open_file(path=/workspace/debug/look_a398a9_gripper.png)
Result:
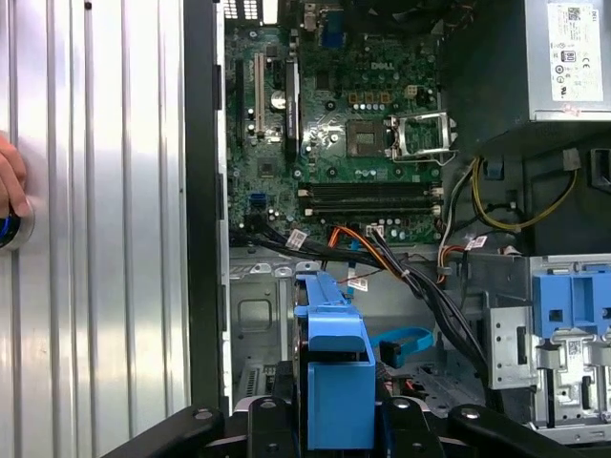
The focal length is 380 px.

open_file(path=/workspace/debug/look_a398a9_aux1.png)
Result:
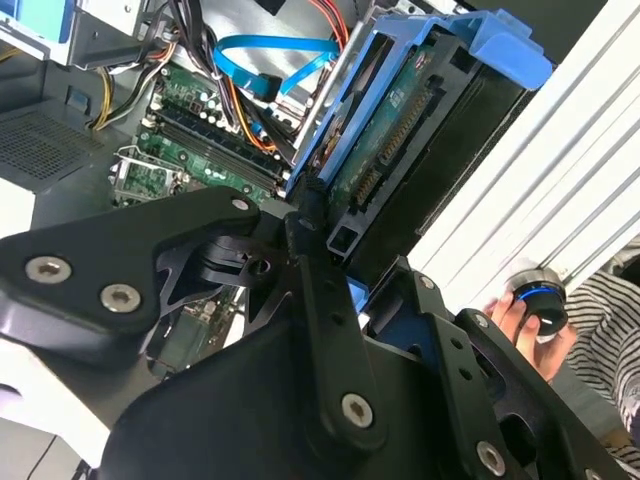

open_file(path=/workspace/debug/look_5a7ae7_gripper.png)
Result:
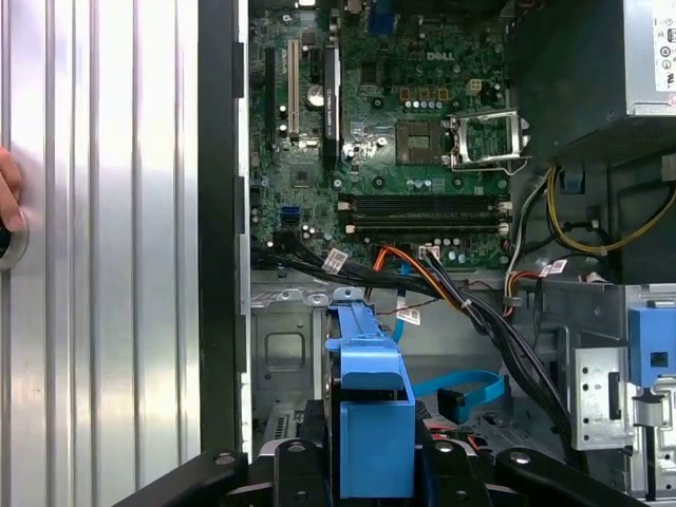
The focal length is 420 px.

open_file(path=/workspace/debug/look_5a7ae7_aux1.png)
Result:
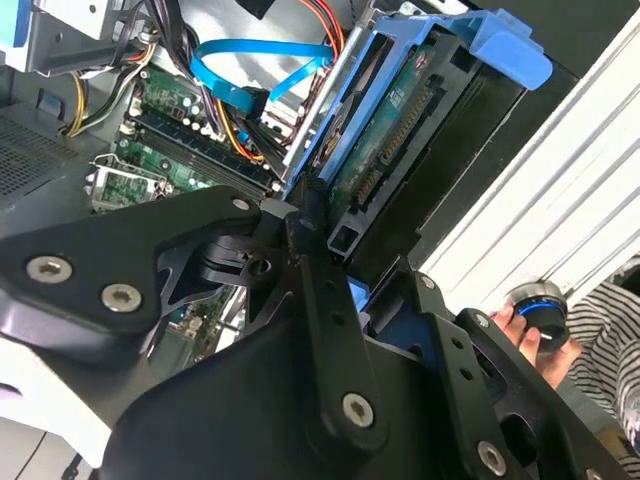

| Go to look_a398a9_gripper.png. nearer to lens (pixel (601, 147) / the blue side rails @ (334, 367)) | The blue side rails @ (334, 367) |
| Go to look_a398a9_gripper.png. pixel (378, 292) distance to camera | 0.440m |
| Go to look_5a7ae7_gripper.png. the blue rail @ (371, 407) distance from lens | 0.118m |
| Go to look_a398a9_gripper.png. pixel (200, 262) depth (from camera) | 0.251m |
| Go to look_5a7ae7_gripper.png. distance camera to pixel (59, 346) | 0.387m |
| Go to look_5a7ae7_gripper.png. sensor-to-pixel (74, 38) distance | 0.396m |
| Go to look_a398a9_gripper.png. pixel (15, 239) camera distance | 0.397m |
